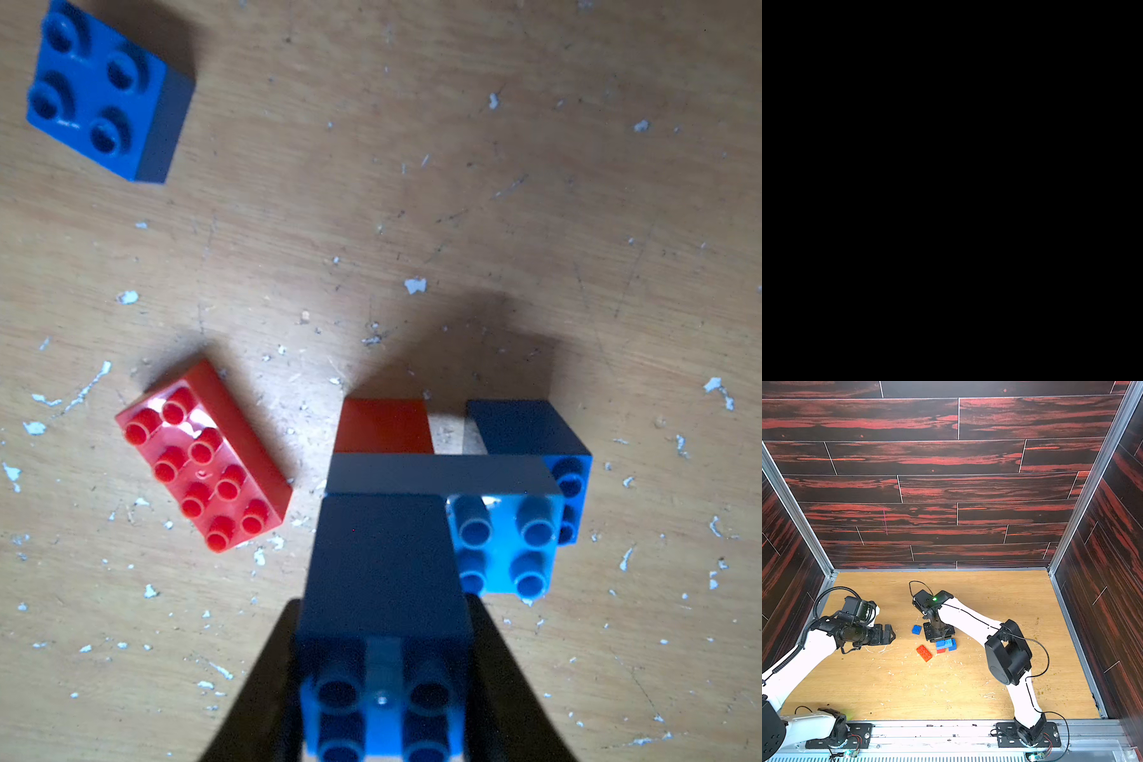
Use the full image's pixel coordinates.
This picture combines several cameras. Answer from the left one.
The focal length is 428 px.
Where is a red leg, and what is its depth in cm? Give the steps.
Pixel: (384, 426)
Edges: (338, 425), (429, 426)
Apparent size = sqrt((429 - 338)^2 + (426 - 425)^2) = 91 px
Actual size ≈ 3.1 cm
Depth = focal length * actual size / apparent size = 428 * 3.1 / 91 = 14.6 cm
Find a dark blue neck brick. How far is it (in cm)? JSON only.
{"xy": [382, 572], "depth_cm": 8.1}
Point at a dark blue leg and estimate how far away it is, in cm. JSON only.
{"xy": [521, 430], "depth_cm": 14.4}
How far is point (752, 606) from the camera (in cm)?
19.6
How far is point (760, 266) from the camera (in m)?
0.15
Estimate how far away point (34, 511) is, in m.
0.19
